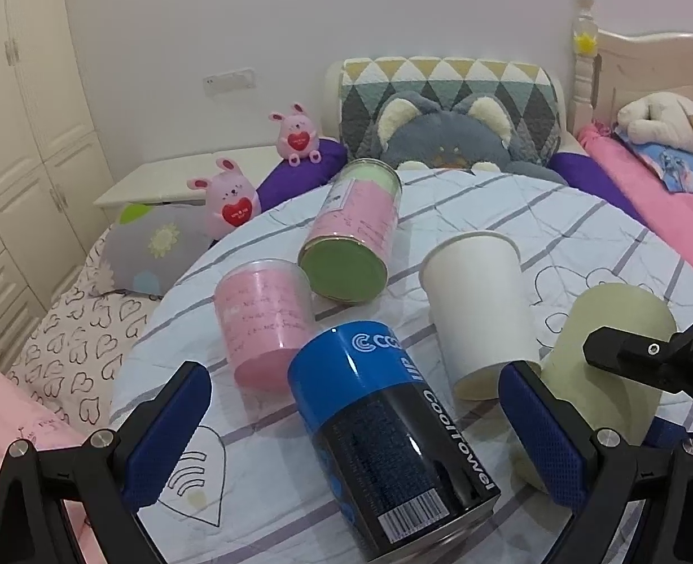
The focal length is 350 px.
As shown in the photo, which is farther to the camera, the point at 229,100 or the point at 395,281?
the point at 229,100

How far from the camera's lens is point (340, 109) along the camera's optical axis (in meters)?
0.955

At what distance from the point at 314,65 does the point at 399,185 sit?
3.258 ft

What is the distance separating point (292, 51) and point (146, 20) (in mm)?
724

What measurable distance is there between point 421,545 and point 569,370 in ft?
0.324

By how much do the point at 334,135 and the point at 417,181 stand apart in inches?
26.92

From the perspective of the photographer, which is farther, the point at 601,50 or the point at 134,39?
the point at 134,39

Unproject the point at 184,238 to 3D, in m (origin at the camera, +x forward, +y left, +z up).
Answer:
(0.933, 0.473, 0.122)

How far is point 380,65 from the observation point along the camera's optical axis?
916mm

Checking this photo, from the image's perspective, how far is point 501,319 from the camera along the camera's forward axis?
0.174m

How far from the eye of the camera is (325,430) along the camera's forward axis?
0.142 meters

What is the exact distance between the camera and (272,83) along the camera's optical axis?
112.1 centimetres

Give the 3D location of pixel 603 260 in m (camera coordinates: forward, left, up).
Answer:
(0.265, -0.245, 0.017)

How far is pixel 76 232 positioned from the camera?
4.612 feet

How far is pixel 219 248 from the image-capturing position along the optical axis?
1.137ft

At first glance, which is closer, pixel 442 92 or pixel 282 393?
pixel 282 393

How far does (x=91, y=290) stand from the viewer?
102.1 centimetres
